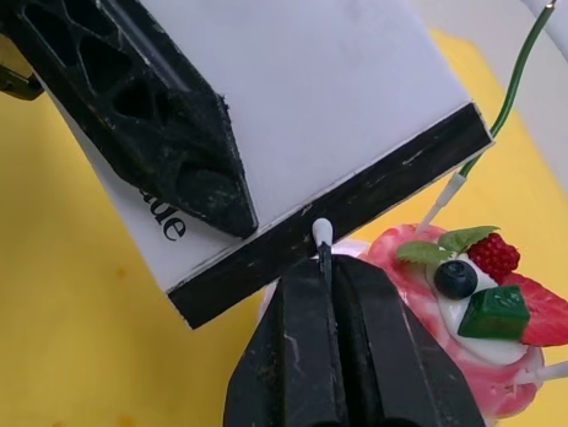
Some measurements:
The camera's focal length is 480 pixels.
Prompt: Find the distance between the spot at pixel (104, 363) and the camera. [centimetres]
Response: 17.7 centimeters

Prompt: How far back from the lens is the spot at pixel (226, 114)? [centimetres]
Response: 10.8 centimeters

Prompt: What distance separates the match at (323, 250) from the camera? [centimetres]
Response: 10.4 centimeters

